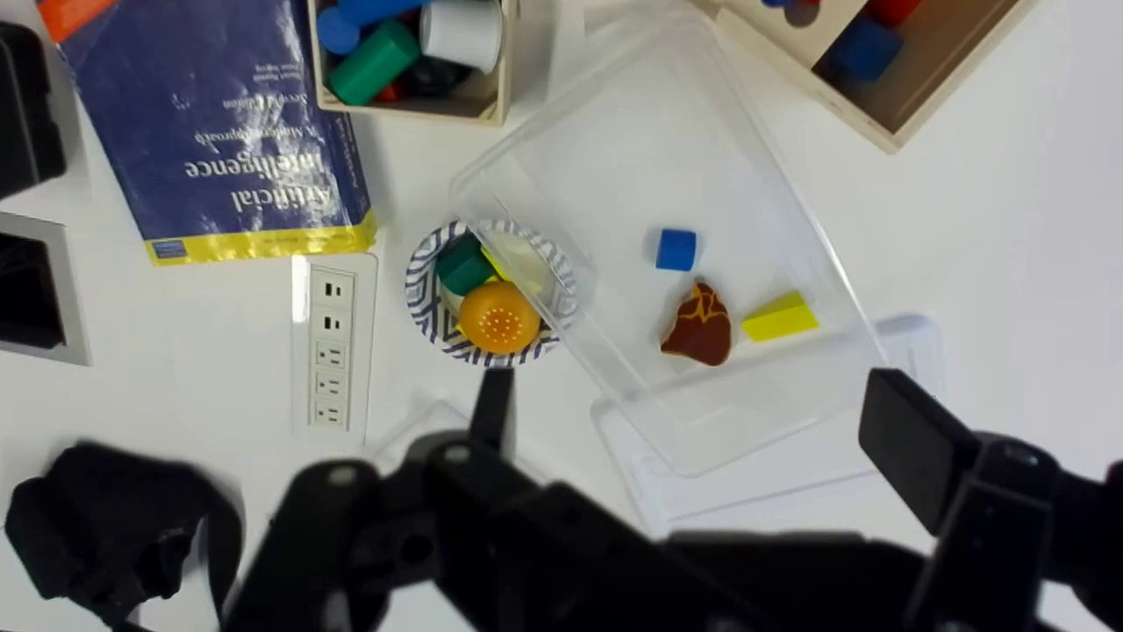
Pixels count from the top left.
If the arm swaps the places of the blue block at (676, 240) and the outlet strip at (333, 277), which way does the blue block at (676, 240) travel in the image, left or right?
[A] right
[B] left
[B]
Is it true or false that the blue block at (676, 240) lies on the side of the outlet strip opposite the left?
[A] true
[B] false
[A]
